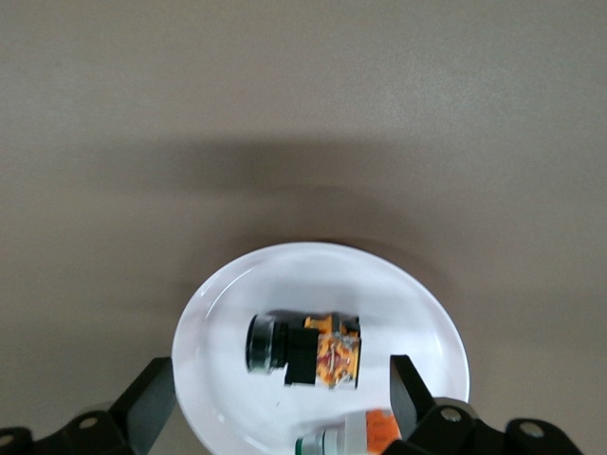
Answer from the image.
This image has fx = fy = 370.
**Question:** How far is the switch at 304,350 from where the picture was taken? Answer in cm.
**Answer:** 21.9 centimetres

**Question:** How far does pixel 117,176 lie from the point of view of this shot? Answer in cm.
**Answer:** 23.5 centimetres

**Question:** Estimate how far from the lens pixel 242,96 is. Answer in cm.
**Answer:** 21.4 centimetres

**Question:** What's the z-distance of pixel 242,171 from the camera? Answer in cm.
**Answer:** 22.5 centimetres

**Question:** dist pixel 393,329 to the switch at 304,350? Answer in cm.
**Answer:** 5.9 centimetres

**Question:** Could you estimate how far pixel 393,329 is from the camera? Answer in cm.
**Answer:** 23.4 centimetres

